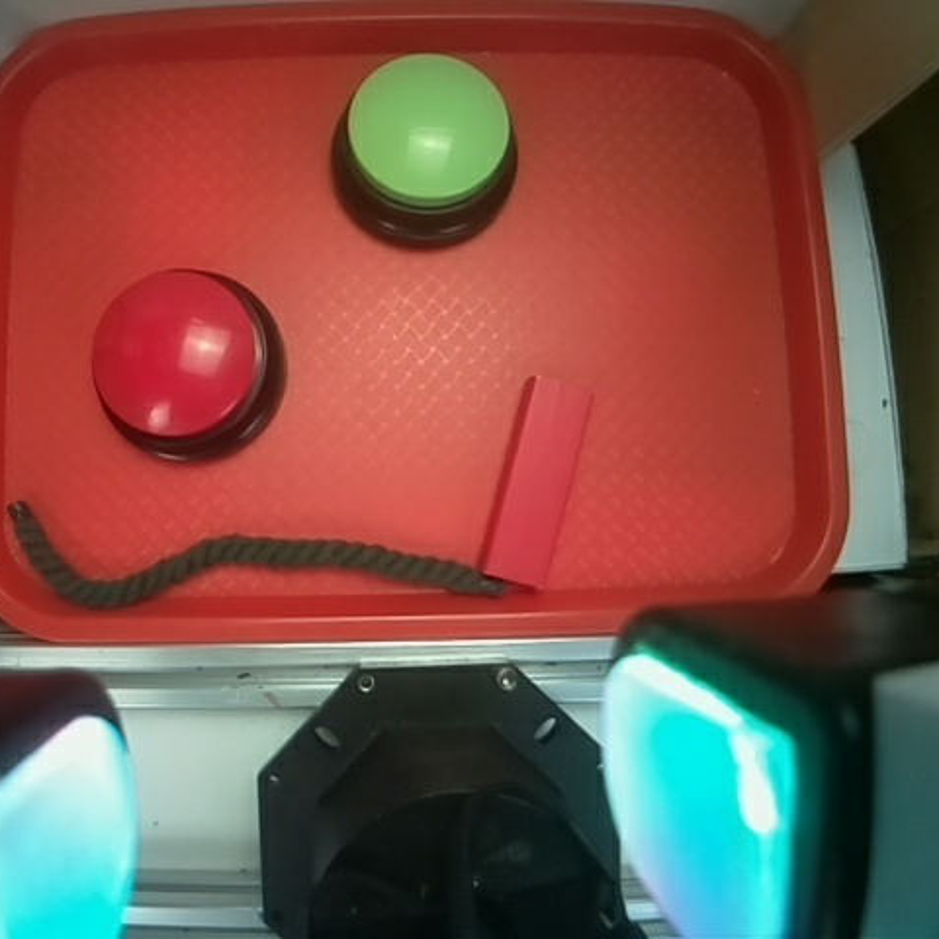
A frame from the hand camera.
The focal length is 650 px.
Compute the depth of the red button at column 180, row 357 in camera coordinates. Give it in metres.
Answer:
around 0.268 m
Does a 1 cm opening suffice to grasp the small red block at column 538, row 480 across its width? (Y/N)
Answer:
N
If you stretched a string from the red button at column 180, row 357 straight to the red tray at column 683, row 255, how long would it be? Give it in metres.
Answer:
around 0.244 m
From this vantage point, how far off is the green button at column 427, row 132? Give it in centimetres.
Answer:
around 27.9 cm
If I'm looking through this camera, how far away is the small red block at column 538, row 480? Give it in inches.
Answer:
around 11.5 in
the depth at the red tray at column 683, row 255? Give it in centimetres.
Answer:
around 31.1 cm
